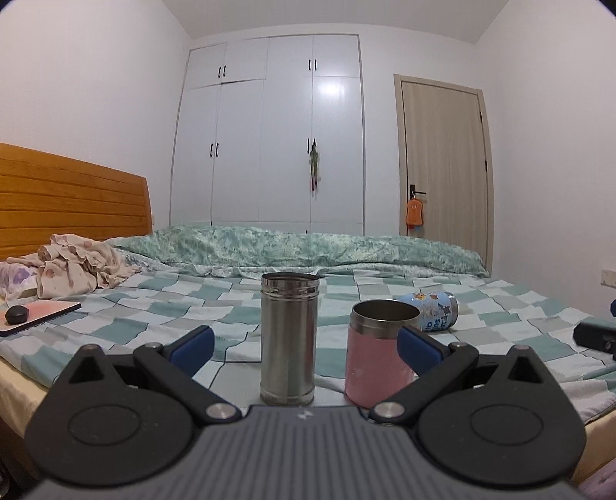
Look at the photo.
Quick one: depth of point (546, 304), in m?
0.586 m from the camera.
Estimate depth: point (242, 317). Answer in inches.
24.5 in.
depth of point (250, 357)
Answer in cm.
It's about 39.5 cm away.
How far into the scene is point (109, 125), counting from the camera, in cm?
About 147.7 cm from the camera.
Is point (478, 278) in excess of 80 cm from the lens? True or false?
true
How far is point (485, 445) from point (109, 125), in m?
Around 2.217 m.
